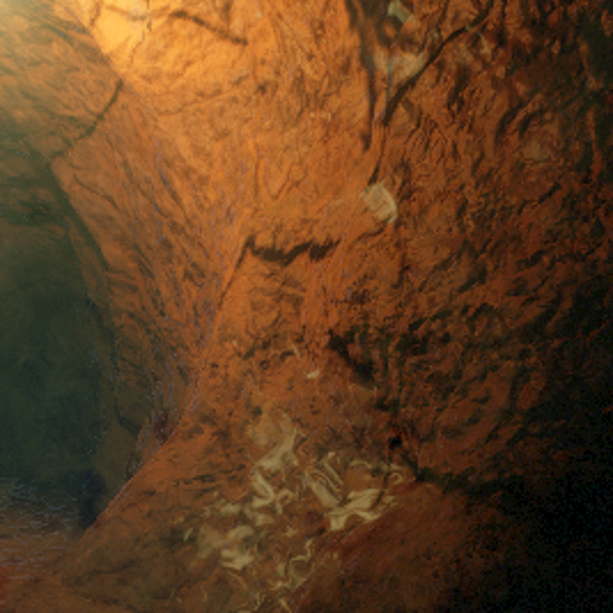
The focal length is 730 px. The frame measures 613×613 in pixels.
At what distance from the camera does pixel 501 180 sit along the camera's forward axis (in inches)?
129

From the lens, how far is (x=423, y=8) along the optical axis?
12.7 feet

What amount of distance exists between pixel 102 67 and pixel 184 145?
4.24 feet

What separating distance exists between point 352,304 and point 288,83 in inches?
85.8

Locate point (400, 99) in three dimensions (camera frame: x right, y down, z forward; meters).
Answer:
(0.46, -0.98, 3.94)

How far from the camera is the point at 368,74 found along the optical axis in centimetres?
451

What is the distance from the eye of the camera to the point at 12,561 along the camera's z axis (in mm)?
5325

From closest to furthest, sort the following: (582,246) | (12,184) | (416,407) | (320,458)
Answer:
(582,246), (416,407), (320,458), (12,184)

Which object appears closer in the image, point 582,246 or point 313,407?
point 582,246

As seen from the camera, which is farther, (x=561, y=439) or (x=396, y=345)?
(x=396, y=345)

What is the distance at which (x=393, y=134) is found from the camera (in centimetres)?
395

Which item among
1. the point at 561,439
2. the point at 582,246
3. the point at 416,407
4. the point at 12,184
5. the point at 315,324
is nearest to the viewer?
the point at 561,439

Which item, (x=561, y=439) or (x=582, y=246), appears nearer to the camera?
(x=561, y=439)

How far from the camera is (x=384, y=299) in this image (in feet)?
11.8

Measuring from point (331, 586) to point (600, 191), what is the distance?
190 cm

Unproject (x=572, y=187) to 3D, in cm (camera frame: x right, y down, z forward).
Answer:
(103, -43, 303)

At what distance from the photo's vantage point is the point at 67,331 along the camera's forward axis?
9871mm

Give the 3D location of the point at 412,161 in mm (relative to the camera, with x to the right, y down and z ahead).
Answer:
(507, -662, 3777)

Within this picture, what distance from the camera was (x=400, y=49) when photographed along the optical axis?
397cm

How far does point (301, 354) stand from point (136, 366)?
3898mm

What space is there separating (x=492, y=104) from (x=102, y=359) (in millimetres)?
6545

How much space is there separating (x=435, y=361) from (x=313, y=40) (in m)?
2.54

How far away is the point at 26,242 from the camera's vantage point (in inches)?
362
